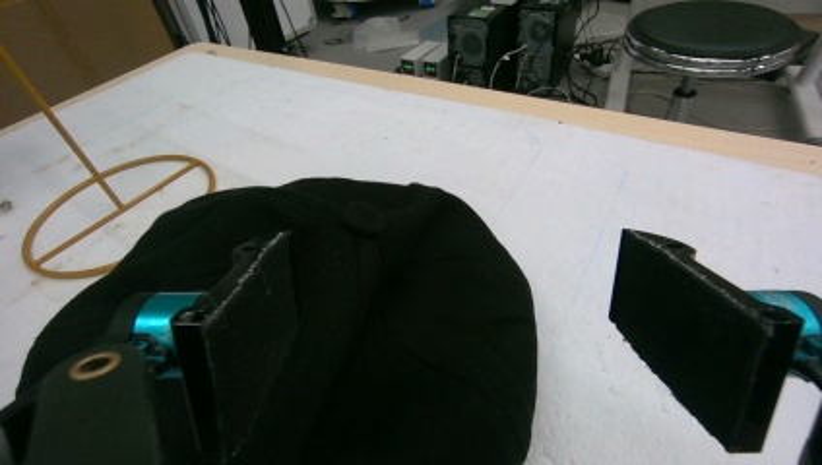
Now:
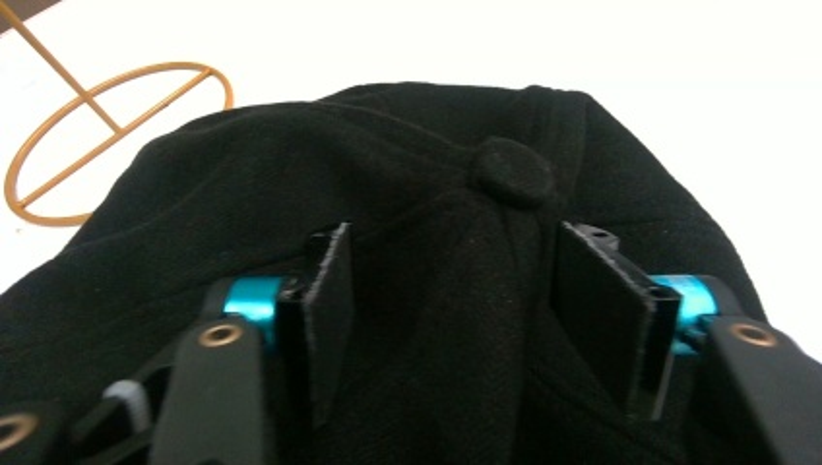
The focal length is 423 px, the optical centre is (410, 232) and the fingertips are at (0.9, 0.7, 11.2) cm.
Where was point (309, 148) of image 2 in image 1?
[257, 210]
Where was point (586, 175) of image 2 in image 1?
[430, 230]
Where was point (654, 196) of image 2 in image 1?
[475, 245]
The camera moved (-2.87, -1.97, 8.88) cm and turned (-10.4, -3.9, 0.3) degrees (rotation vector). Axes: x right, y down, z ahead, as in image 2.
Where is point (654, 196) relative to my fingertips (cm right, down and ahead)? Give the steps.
Match in image 1: (475, 245)
Lens distortion: small
Without the rotation = (475, 245) rotated by (10.4, 3.9, -0.3) degrees = (506, 167)
Parallax in x = 506 - 654 = -148 px
Pixels from centre = 506 - 410 = 96 px
Depth = (focal length × move right - pixels from centre × move ahead) / parallax = (423 × (-2.87) - 96 × 8.88) / (-148) = (-1214.01 - 852.48) / (-148) = -2066.49 / (-148) = 14.0 cm
Right of the camera = (x - centre x) × depth / focal length = (654 - 410) × 14.0 / 423 = 8.1 cm
Down from the camera = (y - centre y) × depth / focal length = (196 - 232) × 14.0 / 423 = -1.2 cm
From the fingertips = (right, down, depth) - fingertips = (8.1, -1.2, 14.0) - (0.9, 0.7, 11.2) = (7.2, -1.9, 2.8) cm
Between the fingers? no
